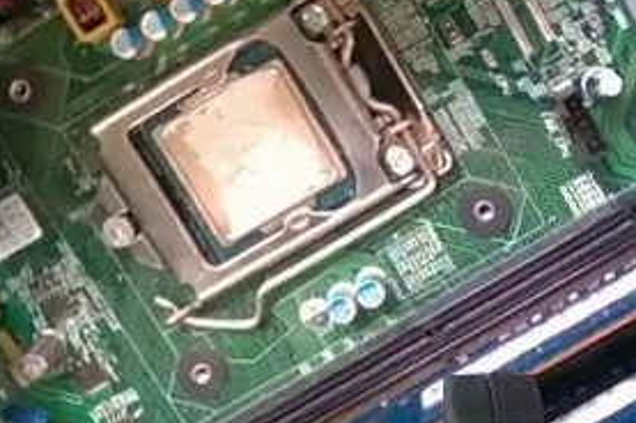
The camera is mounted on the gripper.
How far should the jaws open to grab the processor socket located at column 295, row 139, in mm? around 70mm
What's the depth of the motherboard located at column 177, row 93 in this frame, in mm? around 196mm
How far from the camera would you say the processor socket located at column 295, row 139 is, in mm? around 197mm
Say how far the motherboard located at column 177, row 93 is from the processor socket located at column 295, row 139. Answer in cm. around 2.7cm
